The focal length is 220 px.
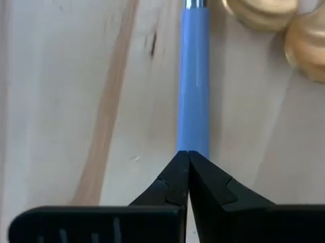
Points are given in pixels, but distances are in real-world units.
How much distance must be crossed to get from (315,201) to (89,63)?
0.150 meters

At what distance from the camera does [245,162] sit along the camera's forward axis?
0.401 ft

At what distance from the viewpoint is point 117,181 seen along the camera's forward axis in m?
0.126

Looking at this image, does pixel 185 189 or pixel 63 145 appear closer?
pixel 185 189

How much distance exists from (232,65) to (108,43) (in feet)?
0.209

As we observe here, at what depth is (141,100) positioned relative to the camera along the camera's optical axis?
0.116 metres

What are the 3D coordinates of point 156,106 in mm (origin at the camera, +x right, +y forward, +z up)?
(-3, 117, 8)

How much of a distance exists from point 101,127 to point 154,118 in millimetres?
29

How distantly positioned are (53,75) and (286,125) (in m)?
0.127

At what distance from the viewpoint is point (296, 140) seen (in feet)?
0.390

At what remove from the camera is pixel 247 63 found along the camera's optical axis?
111mm

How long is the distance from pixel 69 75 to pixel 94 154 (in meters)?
0.044

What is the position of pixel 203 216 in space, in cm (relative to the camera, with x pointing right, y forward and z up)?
(1.4, 7.6, -3.3)

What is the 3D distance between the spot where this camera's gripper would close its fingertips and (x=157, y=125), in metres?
0.026

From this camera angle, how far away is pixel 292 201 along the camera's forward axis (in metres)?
0.127

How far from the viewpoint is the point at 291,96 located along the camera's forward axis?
11.4cm

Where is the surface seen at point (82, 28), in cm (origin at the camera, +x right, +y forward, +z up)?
(-3.9, 10.9, 4.6)

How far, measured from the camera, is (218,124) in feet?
0.387

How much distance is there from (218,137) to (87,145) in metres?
0.072

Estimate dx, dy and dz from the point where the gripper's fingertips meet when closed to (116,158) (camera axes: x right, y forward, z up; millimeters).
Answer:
(-39, 14, -1)

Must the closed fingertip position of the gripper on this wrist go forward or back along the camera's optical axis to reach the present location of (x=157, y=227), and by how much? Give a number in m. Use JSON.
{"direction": "back", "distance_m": 0.073}

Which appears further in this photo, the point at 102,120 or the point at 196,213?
the point at 102,120

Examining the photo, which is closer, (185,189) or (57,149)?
(185,189)

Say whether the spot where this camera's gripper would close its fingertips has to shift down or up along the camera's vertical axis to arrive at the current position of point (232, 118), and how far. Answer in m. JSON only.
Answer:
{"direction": "up", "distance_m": 0.021}

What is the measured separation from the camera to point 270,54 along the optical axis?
110mm
